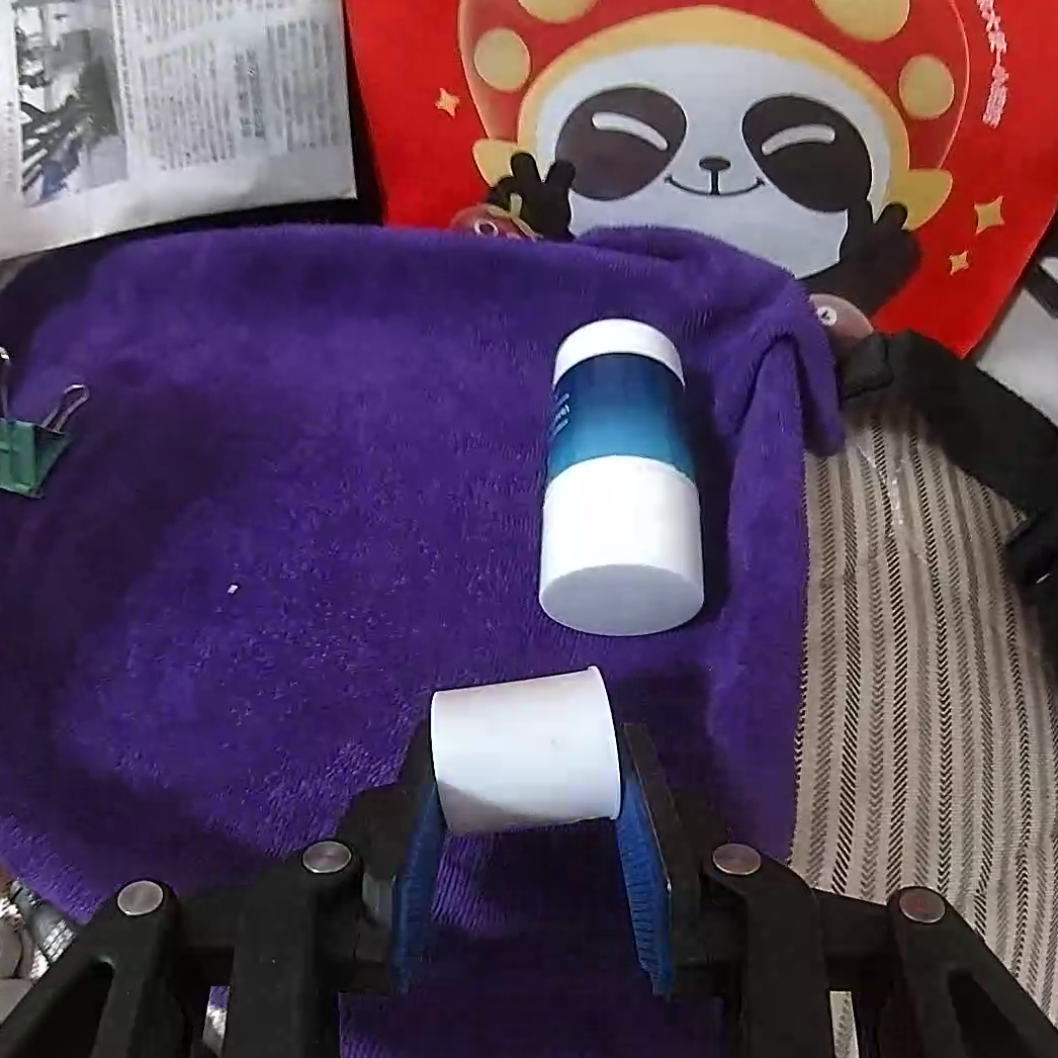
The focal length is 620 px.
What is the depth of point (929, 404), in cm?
17.4
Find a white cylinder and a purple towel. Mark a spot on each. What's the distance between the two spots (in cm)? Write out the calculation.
White cylinder: at (622, 562), depth ~ 12.0 cm
Purple towel: at (285, 530), depth ~ 16.2 cm
Offset in the image plane ~ 8.6 cm
Depth offset = 16.2 - 12.0 = 4.2 cm
Straight-line distance = sqrt(offset in the image plane**2 + depth offset**2) = sqrt(8.6**2 + 4.2**2) = 9.6 cm
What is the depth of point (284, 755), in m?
0.134
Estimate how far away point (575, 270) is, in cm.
17.1
